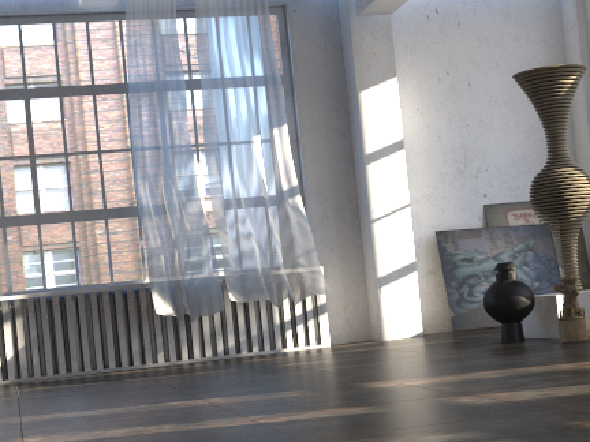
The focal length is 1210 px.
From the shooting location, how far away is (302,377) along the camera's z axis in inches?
339

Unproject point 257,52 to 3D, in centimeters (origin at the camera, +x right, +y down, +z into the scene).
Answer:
(-40, -179, 1293)

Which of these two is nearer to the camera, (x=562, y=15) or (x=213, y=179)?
(x=213, y=179)

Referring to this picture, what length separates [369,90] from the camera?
13042mm

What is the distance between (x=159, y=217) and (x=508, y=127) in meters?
4.16

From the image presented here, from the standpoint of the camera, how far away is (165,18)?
41.9 ft

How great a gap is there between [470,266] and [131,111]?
404cm

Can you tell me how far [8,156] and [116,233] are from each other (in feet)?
4.40

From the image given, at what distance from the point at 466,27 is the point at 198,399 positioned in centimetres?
743

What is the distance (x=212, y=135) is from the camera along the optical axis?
12.7 metres

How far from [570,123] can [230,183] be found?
414 centimetres

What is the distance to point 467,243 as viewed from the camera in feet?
44.0

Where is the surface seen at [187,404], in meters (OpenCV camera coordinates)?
(-0.65, 1.11, 7.30)

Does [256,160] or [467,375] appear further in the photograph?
[256,160]

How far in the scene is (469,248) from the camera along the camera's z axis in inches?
527

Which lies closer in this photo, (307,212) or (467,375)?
(467,375)

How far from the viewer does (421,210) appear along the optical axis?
1346 centimetres

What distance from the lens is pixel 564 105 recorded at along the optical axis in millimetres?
10424

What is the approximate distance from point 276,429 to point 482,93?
8.90 meters

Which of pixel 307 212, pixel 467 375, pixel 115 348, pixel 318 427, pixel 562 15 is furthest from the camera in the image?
pixel 562 15

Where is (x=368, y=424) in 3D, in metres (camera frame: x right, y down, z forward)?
(0.32, 0.89, 5.26)

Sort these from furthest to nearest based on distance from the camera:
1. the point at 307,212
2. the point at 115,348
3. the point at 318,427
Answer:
the point at 307,212, the point at 115,348, the point at 318,427

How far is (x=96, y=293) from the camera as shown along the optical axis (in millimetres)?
12584
